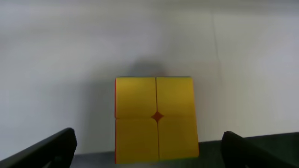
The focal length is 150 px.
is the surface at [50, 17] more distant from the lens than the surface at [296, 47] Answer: Nope.
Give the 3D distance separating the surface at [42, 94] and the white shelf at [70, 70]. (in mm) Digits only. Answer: 51
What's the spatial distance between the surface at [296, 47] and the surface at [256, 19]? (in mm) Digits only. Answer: 96
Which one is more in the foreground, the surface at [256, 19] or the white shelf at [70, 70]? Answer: white shelf at [70, 70]
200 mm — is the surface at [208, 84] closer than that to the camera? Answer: Nope.
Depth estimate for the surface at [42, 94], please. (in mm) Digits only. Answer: 217
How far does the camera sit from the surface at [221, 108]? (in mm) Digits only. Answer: 254
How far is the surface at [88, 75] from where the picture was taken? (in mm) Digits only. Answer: 231
